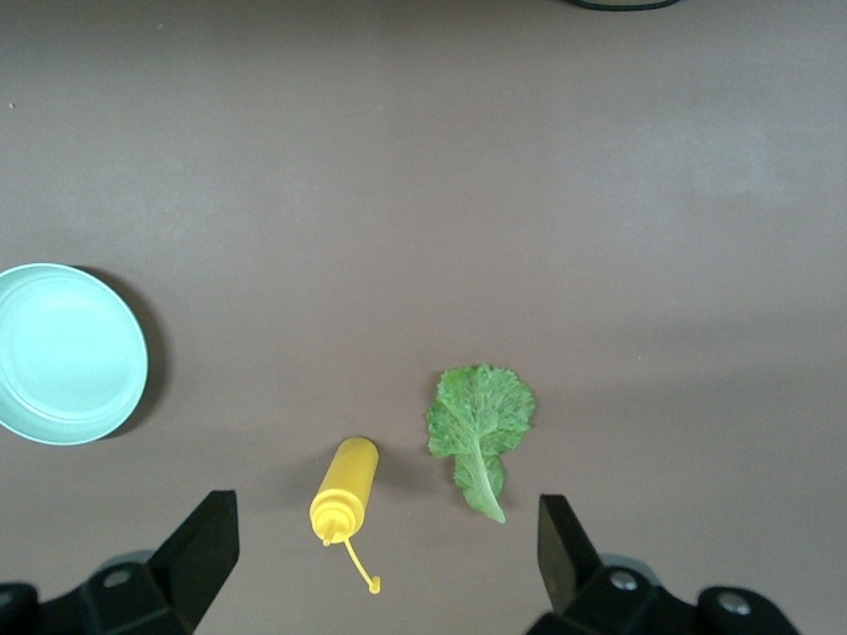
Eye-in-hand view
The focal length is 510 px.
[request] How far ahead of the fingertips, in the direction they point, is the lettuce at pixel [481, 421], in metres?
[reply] 0.378 m
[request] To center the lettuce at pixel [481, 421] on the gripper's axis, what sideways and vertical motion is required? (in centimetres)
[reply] 7.3 cm to the right and 9.4 cm down
